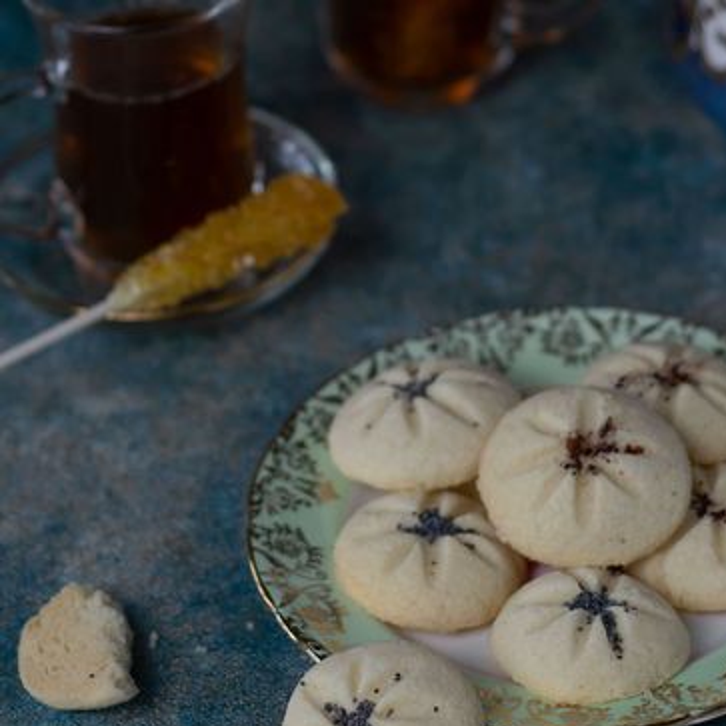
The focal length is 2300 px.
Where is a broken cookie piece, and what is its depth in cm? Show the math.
Pixel: (79, 653)
Endpoints: (71, 583), (83, 709)
Size in the image = sqrt((83 - 71)**2 + (709 - 583)**2) = 127 px
Real size ~ 3.0 cm
Depth = focal length * real size / size in the image = 2300 * 3.0 / 127 = 54.3 cm
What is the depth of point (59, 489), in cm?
60.0
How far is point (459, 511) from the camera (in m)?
0.550
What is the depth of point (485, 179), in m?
0.711
